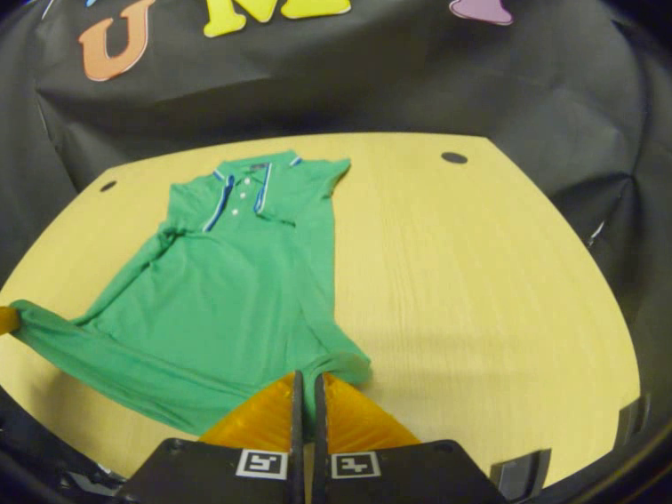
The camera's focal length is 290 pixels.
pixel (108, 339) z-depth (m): 0.231
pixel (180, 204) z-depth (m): 0.416
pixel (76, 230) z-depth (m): 0.417
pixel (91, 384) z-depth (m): 0.178
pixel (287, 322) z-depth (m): 0.263
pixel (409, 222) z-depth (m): 0.364
